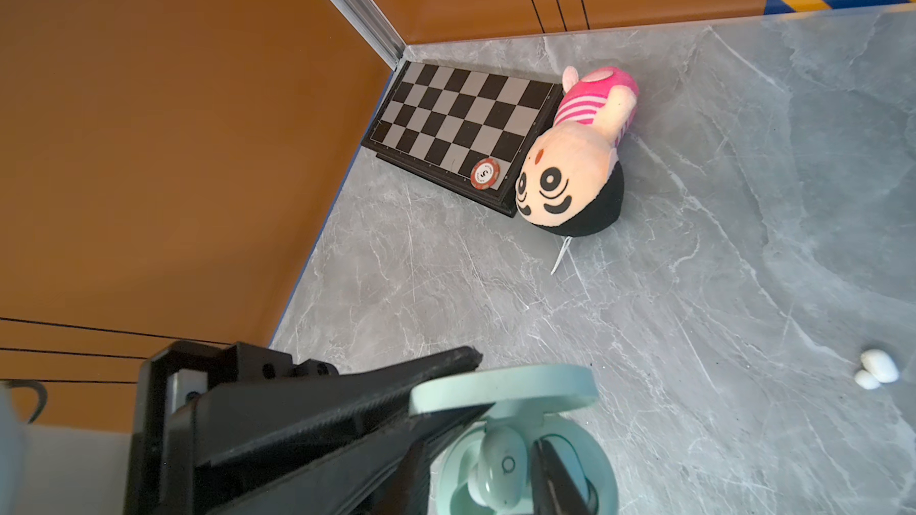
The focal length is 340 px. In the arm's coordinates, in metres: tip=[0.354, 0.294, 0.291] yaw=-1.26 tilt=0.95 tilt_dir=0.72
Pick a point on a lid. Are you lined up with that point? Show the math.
Lid: at (546, 389)
Where the gripper would land if lowered vertically: (508, 448)
Error right in the image ≈ 0.021 m
Error up in the image ≈ 0.016 m
Image right, in the arm's axes = (cos(yaw), sin(yaw)) = (cos(-1.26), sin(-1.26)) = (0.306, -0.952)
Image up, in the arm's axes = (-sin(yaw), cos(yaw)) = (0.952, 0.306)
Move = error right · image right + error up · image up = 0.021 · (0.306, -0.952) + 0.016 · (0.952, 0.306) = (0.022, -0.015) m
Target = tip + move = (0.354, 0.294) + (0.022, -0.015) = (0.376, 0.279) m
Length of the move = √(0.022² + (-0.015)²) = 0.027 m
Lined up (within 0.02 m)? 0.027 ≥ 0.02, so no
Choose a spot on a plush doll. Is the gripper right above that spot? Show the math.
Plush doll: at (570, 180)
Where the gripper would land if lowered vertically: (508, 448)
Error right in the image ≈ -0.002 m
Error up in the image ≈ 0.191 m
Image right, in the arm's axes = (cos(yaw), sin(yaw)) = (cos(-1.26), sin(-1.26)) = (0.306, -0.952)
Image up, in the arm's axes = (-sin(yaw), cos(yaw)) = (0.952, 0.306)
Move = error right · image right + error up · image up = -0.002 · (0.306, -0.952) + 0.191 · (0.952, 0.306) = (0.181, 0.060) m
Target = tip + move = (0.354, 0.294) + (0.181, 0.060) = (0.535, 0.354) m
Length of the move = √(0.181² + 0.060²) = 0.191 m
Lined up (within 0.02 m)? 0.191 ≥ 0.02, so no
